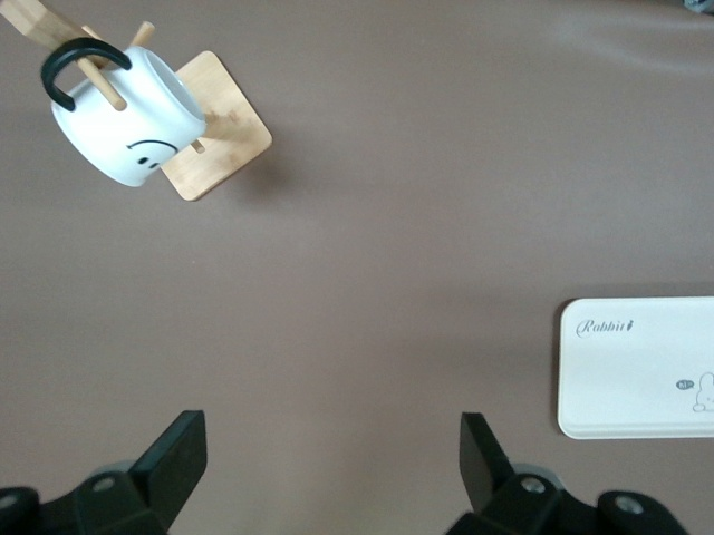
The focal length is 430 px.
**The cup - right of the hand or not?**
no

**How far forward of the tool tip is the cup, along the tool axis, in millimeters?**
203 mm

